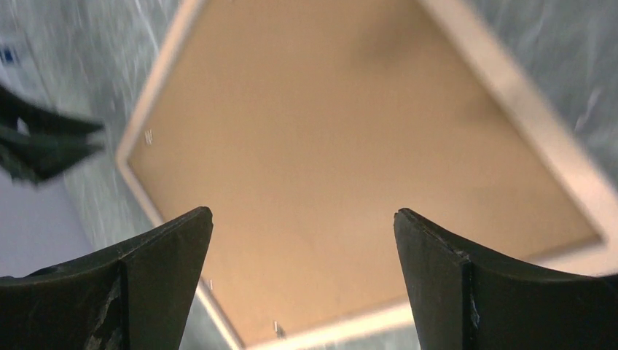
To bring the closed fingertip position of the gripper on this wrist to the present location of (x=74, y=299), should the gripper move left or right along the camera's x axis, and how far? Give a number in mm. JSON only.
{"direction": "left", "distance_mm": 44}

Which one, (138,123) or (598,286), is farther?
(138,123)

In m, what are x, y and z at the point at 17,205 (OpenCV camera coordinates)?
(-0.576, 0.063, 0.606)

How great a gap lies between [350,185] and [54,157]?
1.213 ft

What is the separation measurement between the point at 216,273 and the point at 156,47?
0.940 ft

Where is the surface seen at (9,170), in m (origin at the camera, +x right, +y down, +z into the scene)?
(-0.356, -0.004, 0.365)

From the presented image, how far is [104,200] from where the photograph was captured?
0.561 meters

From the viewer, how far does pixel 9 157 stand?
1.151ft

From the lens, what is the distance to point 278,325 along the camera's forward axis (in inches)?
14.82

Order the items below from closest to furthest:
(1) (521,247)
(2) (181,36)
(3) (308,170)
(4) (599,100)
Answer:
1. (4) (599,100)
2. (1) (521,247)
3. (3) (308,170)
4. (2) (181,36)

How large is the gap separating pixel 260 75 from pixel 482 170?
193 millimetres

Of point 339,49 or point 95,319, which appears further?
point 339,49

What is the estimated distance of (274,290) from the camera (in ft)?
1.184

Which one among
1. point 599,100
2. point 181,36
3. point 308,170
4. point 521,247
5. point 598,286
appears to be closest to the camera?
point 598,286

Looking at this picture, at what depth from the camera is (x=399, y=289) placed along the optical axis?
259 millimetres

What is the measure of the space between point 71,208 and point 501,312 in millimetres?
824

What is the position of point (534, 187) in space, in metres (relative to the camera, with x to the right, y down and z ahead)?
(0.134, 0.009, 0.191)

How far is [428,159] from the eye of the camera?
0.222 metres

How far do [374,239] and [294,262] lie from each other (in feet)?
0.344

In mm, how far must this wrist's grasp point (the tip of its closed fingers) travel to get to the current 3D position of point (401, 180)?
114

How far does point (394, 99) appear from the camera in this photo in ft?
0.729

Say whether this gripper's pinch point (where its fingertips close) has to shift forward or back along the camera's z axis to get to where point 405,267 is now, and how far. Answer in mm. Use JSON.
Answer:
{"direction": "back", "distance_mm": 19}

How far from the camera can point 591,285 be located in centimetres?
4.4

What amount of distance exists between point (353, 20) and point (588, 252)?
20.8 centimetres

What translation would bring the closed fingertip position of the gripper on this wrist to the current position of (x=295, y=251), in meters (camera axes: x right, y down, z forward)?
(-0.014, 0.061, 0.174)

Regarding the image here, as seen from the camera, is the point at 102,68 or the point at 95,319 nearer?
the point at 95,319

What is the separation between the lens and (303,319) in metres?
0.347
